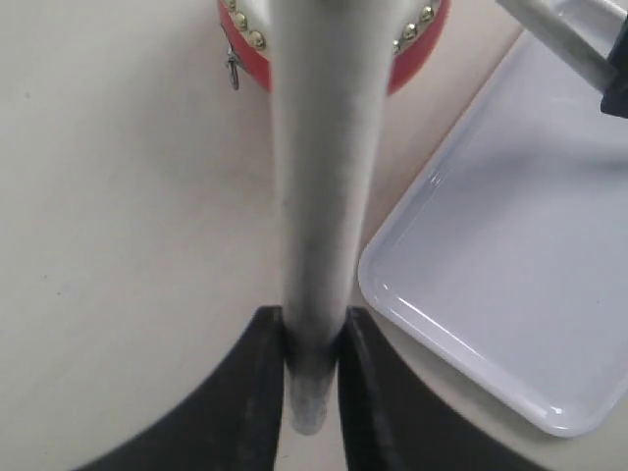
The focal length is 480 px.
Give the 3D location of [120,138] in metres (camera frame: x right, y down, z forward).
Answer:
(-0.141, -0.055, 0.358)

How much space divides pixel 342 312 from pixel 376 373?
23 mm

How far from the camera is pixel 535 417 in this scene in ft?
1.09

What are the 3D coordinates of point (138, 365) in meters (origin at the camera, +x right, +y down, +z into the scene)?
(-0.127, 0.111, 0.356)

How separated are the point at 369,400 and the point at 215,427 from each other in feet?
0.08

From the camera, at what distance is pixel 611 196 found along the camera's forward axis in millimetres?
333

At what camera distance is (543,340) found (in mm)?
335

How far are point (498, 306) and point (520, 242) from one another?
0.153 ft

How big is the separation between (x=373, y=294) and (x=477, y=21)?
204mm

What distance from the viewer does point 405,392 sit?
0.08m

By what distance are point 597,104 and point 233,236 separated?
0.884ft

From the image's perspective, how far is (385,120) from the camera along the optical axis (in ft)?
1.13

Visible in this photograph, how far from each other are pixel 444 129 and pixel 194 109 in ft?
0.59

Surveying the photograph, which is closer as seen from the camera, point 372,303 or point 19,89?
point 372,303

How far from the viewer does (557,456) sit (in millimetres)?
336

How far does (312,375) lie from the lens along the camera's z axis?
0.393ft

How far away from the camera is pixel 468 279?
1.110 ft

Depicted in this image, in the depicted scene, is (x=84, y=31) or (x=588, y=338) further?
(x=84, y=31)

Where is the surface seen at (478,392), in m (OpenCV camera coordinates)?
(0.116, 0.125, 0.339)

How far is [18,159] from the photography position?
0.36m

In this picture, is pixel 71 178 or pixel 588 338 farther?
pixel 71 178
